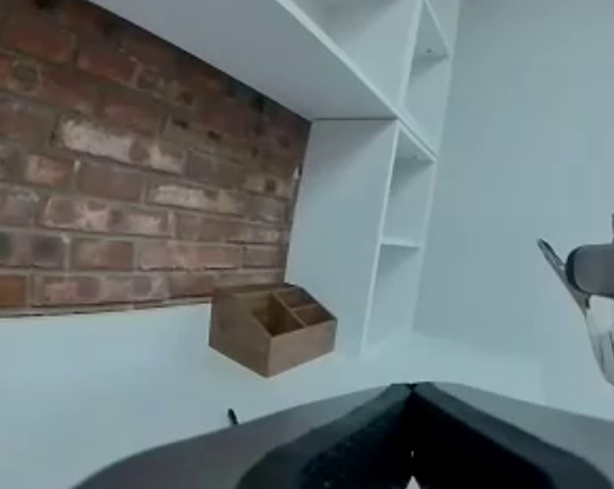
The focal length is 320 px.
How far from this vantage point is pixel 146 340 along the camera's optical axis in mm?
530

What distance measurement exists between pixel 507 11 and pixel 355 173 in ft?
3.447

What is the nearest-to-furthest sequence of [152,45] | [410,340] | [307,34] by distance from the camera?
[307,34], [152,45], [410,340]

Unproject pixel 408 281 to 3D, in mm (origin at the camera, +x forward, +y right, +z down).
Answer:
(854, 277, 106)

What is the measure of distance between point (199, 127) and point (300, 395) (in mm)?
521

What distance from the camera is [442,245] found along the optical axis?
0.978m

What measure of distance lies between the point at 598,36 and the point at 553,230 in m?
0.796

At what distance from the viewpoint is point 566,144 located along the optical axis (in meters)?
0.790

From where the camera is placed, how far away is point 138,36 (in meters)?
0.488

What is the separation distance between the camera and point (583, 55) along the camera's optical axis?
74.8 cm

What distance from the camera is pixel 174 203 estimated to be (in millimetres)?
619

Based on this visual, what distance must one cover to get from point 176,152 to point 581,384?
4.146 ft

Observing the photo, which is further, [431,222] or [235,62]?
[431,222]

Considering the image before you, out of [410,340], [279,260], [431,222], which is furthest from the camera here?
[431,222]

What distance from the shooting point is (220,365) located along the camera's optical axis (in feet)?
1.803

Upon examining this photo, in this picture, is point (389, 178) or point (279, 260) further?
point (279, 260)

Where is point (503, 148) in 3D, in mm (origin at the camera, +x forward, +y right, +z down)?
(908, 649, -331)

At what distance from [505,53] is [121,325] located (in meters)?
1.377

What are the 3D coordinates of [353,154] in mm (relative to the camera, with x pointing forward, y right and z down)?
(664, 94, -192)

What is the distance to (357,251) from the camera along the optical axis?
2.125ft

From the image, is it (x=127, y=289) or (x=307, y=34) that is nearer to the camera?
(x=307, y=34)

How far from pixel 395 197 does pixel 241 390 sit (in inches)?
25.59

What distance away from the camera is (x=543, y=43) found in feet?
2.729
